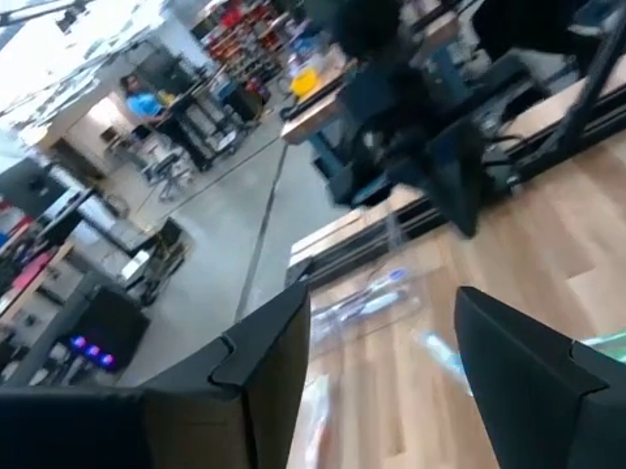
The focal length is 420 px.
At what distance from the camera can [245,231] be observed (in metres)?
3.830

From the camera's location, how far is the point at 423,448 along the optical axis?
0.431 m

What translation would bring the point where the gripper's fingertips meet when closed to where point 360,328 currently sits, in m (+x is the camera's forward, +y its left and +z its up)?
(0.516, -0.052, -0.121)

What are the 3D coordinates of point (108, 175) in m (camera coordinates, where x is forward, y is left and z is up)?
(5.833, 2.693, 0.787)

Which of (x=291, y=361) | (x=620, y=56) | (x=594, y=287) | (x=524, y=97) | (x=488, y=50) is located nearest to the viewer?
(x=291, y=361)

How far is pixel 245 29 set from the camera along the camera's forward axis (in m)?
5.585

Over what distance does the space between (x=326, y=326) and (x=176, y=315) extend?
307.2 centimetres

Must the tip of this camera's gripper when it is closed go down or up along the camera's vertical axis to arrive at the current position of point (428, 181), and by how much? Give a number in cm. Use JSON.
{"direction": "up", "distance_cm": 6.1}

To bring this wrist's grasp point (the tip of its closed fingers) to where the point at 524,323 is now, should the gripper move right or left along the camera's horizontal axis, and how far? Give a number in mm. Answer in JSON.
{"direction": "right", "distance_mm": 22}

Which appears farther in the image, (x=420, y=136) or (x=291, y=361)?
(x=420, y=136)

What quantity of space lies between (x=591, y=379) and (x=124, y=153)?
6453 mm

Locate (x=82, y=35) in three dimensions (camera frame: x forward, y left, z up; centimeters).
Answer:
(525.5, 272.9, 237.1)

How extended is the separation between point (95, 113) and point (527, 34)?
5.383 meters

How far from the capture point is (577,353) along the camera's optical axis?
6.6cm

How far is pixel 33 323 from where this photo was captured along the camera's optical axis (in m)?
3.482

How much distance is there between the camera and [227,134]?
19.747 ft

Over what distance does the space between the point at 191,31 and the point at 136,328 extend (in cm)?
391.7

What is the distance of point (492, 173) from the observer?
62.6 cm

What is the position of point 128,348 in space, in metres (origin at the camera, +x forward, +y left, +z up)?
(3.446, 1.449, -0.902)

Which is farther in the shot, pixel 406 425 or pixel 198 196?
pixel 198 196

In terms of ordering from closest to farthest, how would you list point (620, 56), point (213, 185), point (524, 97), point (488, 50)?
1. point (524, 97)
2. point (620, 56)
3. point (488, 50)
4. point (213, 185)

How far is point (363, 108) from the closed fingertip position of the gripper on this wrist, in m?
0.221

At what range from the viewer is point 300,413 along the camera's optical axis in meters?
0.581

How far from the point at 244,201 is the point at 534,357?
446.2 cm

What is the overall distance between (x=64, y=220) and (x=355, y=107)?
14.358ft

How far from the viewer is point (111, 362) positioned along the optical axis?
130.32 inches

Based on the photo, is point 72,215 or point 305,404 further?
point 72,215
